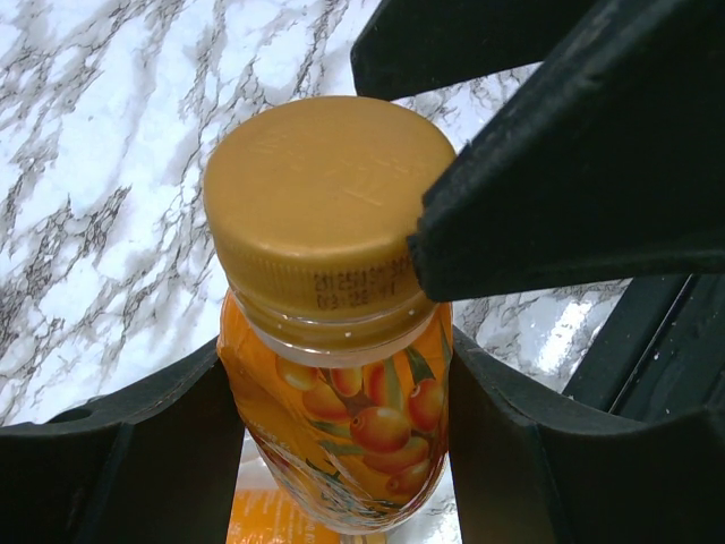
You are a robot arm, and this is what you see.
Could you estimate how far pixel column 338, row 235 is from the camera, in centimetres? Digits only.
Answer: 5.5
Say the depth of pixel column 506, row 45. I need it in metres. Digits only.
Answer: 0.101
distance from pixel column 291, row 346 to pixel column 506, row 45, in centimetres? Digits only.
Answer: 8.3
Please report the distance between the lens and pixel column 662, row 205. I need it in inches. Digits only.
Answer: 1.8
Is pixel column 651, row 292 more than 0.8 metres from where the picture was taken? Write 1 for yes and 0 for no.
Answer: 0
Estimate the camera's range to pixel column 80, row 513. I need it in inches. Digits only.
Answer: 2.4
